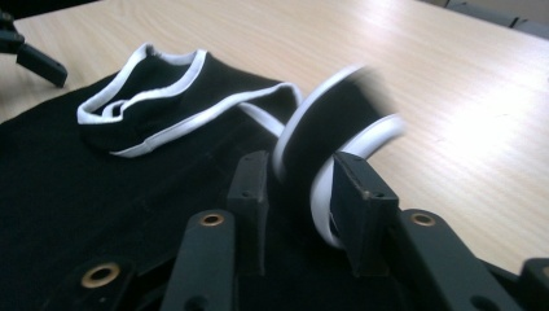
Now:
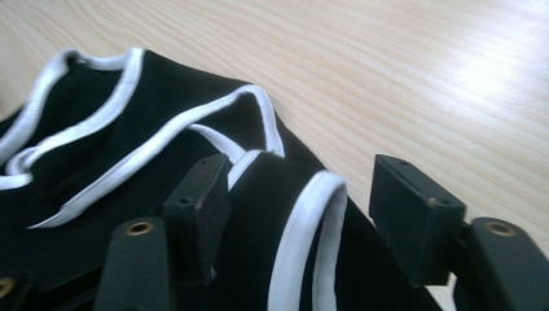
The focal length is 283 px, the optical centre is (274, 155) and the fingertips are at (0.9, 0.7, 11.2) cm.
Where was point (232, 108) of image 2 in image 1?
[271, 95]
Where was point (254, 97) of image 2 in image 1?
[290, 90]
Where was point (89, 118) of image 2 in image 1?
[167, 87]
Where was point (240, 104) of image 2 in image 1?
[278, 93]
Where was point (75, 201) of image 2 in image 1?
[153, 138]
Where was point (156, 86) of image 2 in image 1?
[215, 75]
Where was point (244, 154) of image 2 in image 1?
[283, 130]
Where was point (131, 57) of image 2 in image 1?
[197, 54]
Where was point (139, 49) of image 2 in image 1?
[202, 51]
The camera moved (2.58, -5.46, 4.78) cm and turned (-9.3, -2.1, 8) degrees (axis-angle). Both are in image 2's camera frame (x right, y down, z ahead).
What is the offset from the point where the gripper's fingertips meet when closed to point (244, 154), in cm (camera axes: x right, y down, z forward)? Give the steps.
Match in image 1: (283, 130)
Lens distortion: small
Without the rotation = (283, 130) rotated by (9.3, 2.1, -8) degrees = (287, 81)
Disparity in y = 81 − 154 = -73 px
Pixels from centre = 81 − 155 = -74 px
Depth = (focal length × move down − pixels from centre × move ahead) / disparity = (283 × (-5.46) − (-74) × 4.78) / (-73) = (-1545.18 − (-353.72)) / (-73) = -1191.46 / (-73) = 16.3 cm
Right of the camera = (x − centre x) × depth / focal length = (244 − 274) × 16.3 / 283 = -1.7 cm
Down from the camera = (y − centre y) × depth / focal length = (154 − 155) × 16.3 / 283 = -0.1 cm
From the fingertips = (right, down, depth) − fingertips = (-1.7, -0.1, 16.3) − (0.9, 0.7, 11.2) = (-2.6, -0.8, 5.1) cm
Between the fingers? no
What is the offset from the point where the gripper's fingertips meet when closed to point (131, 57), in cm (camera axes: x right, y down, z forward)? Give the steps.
Match in image 1: (197, 54)
Lens distortion: small
Without the rotation = (197, 54) rotated by (9.3, 2.1, -8) degrees = (186, 12)
Disparity in x = 186 − 131 = 55 px
Pixels from centre = 186 − 274 = -88 px
Depth = (focal length × move right − pixels from centre × move ahead) / disparity = (283 × 2.58 − (-88) × 4.78) / 55 = (730.14 − (-420.64)) / 55 = 1150.78 / 55 = 20.9 cm
Right of the camera = (x − centre x) × depth / focal length = (131 − 274) × 20.9 / 283 = -10.6 cm
Down from the camera = (y − centre y) × depth / focal length = (57 − 155) × 20.9 / 283 = -7.2 cm
From the fingertips = (right, down, depth) − fingertips = (-10.6, -7.2, 20.9) − (0.9, 0.7, 11.2) = (-11.5, -7.9, 9.7) cm
Between the fingers? no
